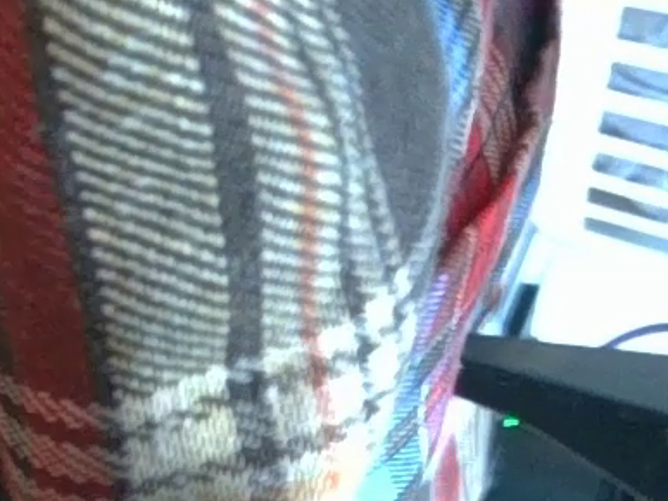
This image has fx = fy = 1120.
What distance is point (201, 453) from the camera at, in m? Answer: 0.072
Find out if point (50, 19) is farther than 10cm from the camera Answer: no
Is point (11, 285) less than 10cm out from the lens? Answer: yes
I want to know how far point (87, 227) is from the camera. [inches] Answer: 2.6
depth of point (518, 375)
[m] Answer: 0.211
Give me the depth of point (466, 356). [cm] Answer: 21.7
